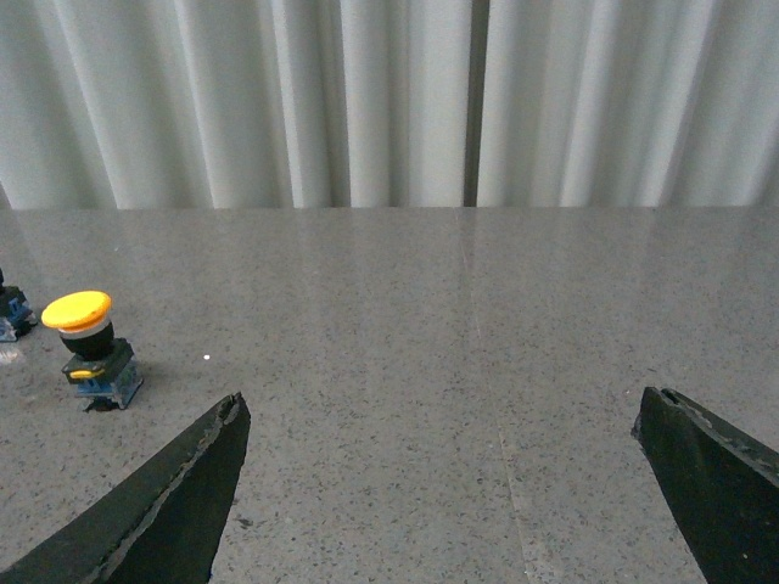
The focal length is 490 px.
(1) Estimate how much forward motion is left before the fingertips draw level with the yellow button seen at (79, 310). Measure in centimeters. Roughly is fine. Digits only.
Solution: 18
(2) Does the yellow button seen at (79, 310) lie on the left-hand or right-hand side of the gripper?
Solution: left
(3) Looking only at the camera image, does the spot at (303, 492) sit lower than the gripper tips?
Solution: yes
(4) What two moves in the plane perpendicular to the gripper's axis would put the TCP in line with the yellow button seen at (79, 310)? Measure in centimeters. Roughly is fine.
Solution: left: 20, down: 9
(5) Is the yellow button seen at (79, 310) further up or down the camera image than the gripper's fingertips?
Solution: up
